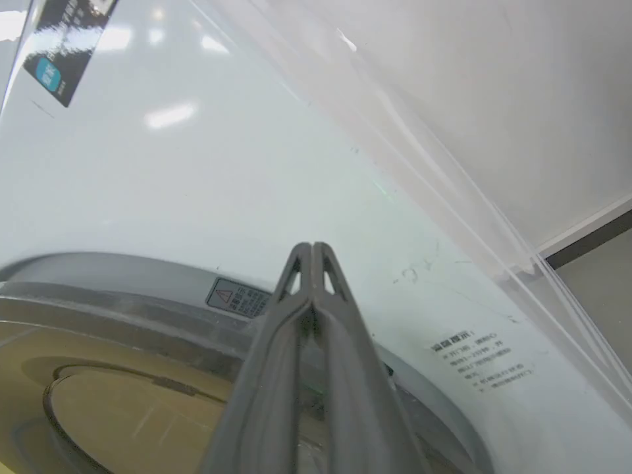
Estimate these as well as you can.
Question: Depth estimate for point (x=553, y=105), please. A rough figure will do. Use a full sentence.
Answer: From where the picture was taken, point (x=553, y=105) is about 53 cm away.

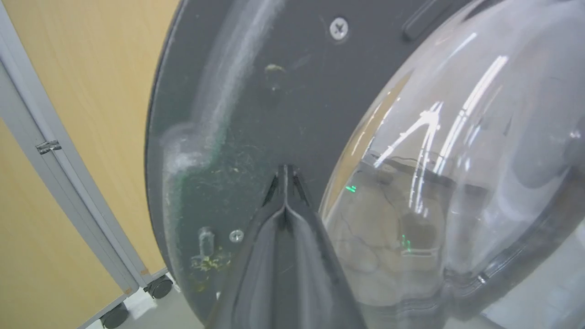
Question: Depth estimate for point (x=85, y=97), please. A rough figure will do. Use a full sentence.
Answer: From where the picture was taken, point (x=85, y=97) is about 45 cm away.

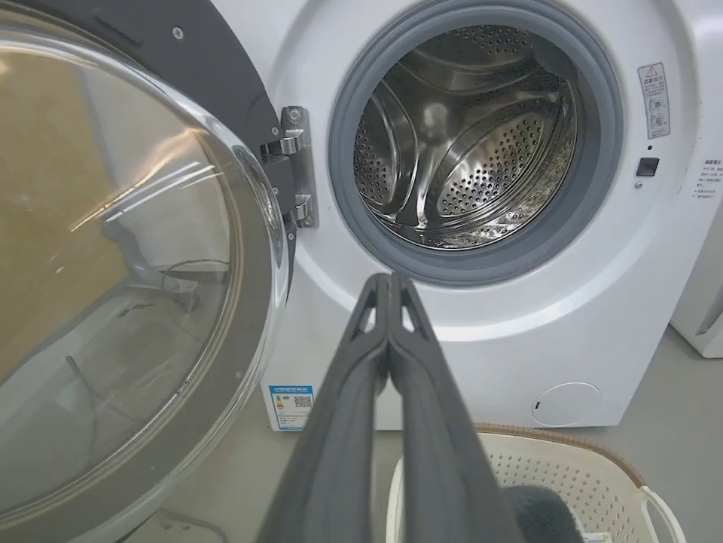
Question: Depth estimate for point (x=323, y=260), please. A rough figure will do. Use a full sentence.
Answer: From where the picture was taken, point (x=323, y=260) is about 49 cm away.

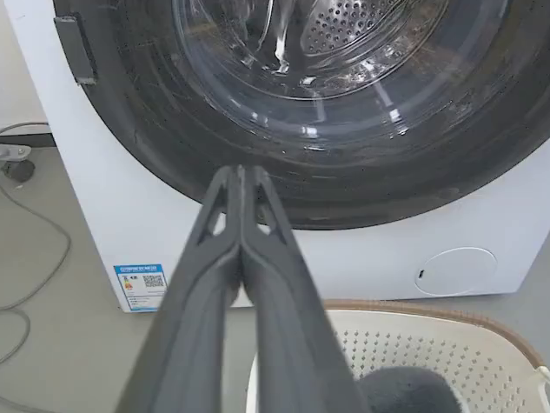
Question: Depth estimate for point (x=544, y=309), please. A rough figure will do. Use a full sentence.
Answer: From where the picture was taken, point (x=544, y=309) is about 69 cm away.

